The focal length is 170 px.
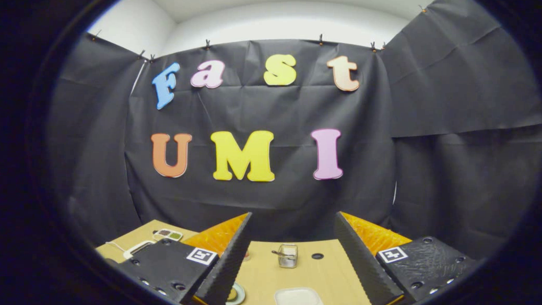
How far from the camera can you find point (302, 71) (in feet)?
2.902

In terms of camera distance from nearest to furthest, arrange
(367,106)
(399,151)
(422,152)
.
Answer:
(422,152)
(399,151)
(367,106)

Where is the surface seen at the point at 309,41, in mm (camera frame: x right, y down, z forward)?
(230, -855, 871)

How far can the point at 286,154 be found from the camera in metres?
0.892

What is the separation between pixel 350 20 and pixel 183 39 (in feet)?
4.720

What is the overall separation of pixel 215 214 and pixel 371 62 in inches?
58.83

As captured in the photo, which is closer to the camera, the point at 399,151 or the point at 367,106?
the point at 399,151

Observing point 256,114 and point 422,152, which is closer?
point 422,152

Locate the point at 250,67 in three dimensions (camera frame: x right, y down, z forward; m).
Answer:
(-0.147, -0.591, 0.909)

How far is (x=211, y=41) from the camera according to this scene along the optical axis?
3.057ft

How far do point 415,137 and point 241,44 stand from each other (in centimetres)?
125.5

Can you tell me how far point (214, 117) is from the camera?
931 mm

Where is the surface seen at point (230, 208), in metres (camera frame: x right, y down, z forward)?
(-0.247, 0.378, 0.922)

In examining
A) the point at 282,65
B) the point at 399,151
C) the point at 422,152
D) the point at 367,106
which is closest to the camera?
the point at 422,152

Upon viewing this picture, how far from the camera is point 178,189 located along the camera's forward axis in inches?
37.07

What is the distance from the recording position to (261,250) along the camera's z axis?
726 mm

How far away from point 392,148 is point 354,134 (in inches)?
10.08

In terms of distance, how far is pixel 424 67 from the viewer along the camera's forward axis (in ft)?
1.476

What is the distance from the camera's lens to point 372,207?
2.626 ft

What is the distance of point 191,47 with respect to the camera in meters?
0.949

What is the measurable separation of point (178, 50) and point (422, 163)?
6.156 feet

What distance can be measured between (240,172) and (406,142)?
938mm

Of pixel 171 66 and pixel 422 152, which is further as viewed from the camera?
pixel 171 66
